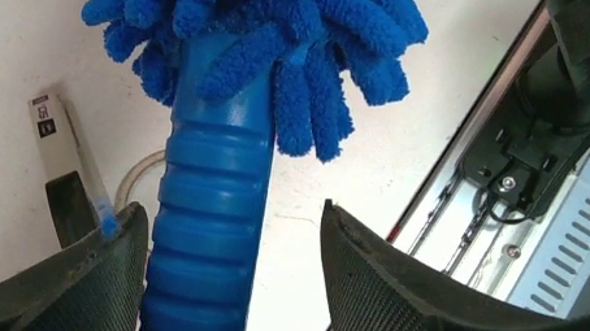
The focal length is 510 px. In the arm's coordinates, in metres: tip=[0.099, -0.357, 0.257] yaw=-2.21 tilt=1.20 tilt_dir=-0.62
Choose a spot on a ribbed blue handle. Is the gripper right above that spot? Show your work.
Ribbed blue handle: at (218, 148)
Going straight down, the gripper lands at: (232, 215)
Offset right in the picture ~ -0.001 m
Offset up in the picture ~ 0.008 m
Picture right, in the arm's axes = (cos(yaw), sin(yaw)) = (cos(-2.21), sin(-2.21)) = (-0.597, -0.803)
Picture up, in the arm's axes = (-sin(yaw), cos(yaw)) = (0.803, -0.597)
Move = offset right * picture right + offset up * picture up = -0.001 * (-0.597, -0.803) + 0.008 * (0.803, -0.597) = (0.007, -0.004) m
Goal = tip + move = (0.099, -0.357) + (0.007, -0.004) = (0.106, -0.361) m
Distance to move = sqrt(0.007**2 + (-0.004)**2) = 0.008 m
Lined up (within 0.02 m)? 0.008 < 0.02, so yes
